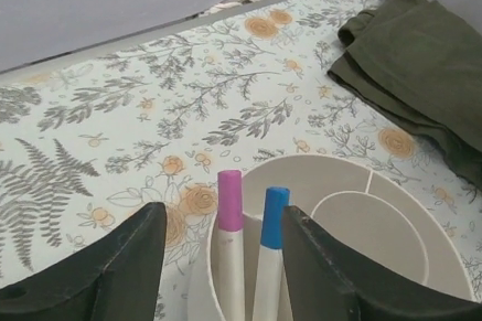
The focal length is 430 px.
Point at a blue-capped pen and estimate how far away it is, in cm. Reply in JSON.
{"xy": [270, 242], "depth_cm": 21.6}
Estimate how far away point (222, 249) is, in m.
0.224
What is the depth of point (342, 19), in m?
0.560
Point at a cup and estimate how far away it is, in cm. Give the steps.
Location: (400, 224)
Endpoints: (323, 199), (428, 258)
Span in pixels = sqrt((428 - 323)^2 + (258 - 199)^2) = 120 px
Physical span ≈ 5.8 cm
Depth = focal length * physical span / span in pixels = 430 * 5.8 / 120 = 20.8 cm
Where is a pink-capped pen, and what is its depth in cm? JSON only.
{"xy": [232, 224], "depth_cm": 21.8}
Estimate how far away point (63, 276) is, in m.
0.084
